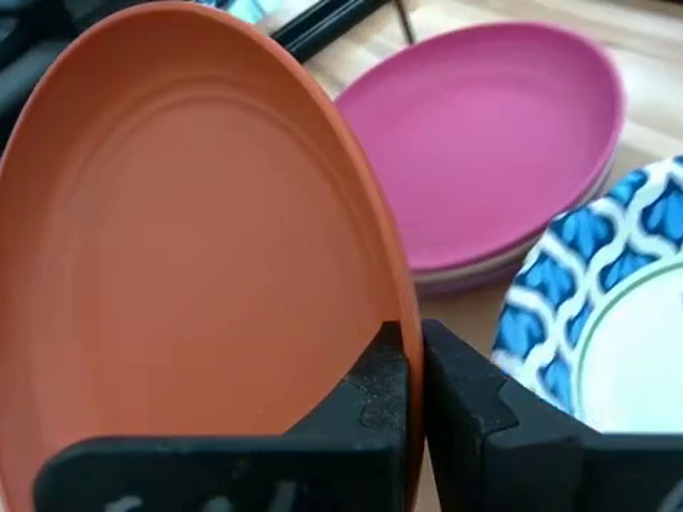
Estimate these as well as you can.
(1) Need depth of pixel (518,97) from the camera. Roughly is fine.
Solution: roughly 0.28 meters
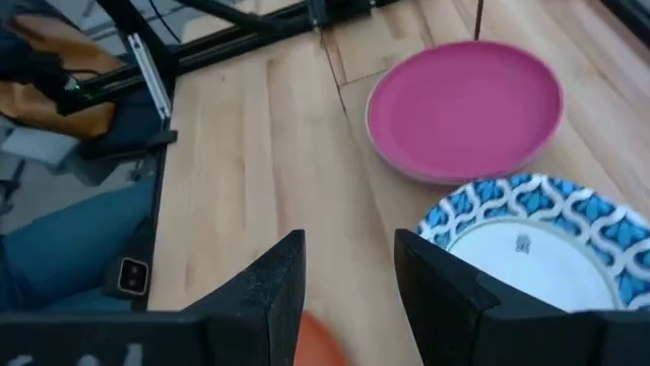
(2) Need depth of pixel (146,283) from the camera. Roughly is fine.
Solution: roughly 0.45 meters
